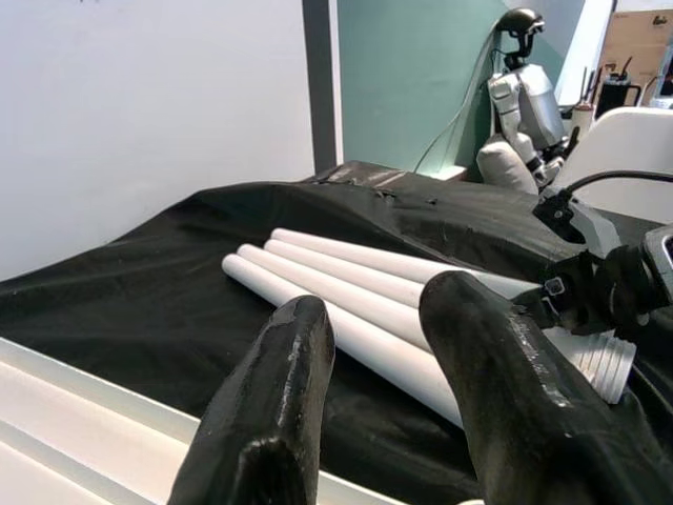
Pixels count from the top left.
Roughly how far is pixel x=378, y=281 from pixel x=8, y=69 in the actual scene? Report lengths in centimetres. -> 49.3 cm.
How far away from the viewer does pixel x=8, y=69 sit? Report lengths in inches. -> 19.4 in.
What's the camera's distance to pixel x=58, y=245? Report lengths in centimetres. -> 58.6 cm.
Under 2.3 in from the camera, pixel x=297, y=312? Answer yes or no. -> No.
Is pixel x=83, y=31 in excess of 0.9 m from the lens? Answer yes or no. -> No.
